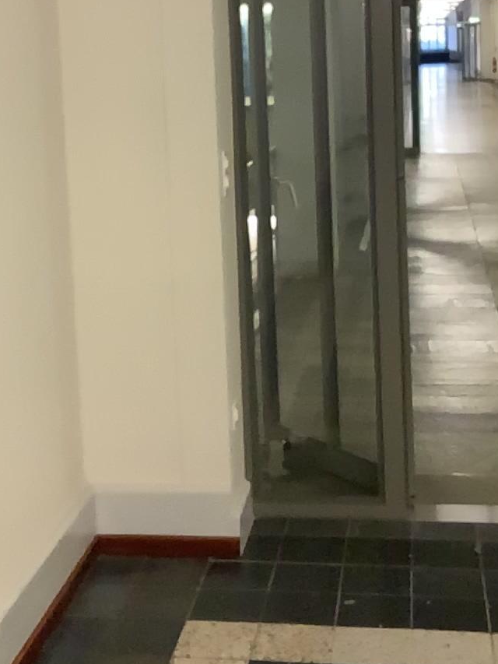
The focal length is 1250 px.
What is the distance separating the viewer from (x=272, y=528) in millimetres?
4074

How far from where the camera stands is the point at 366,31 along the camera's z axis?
3848 millimetres

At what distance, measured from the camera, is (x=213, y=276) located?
148 inches

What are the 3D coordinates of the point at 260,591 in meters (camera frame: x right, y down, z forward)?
(0.03, 0.73, 3.64)

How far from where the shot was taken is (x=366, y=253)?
4032mm

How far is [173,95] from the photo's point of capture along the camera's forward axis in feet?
12.1

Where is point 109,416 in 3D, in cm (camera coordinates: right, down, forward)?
(-44, 26, 394)

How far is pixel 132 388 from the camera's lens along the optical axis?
3907 mm

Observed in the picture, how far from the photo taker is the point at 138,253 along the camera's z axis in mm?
3800

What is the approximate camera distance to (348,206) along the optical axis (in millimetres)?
4015

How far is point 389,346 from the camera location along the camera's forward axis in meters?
4.10
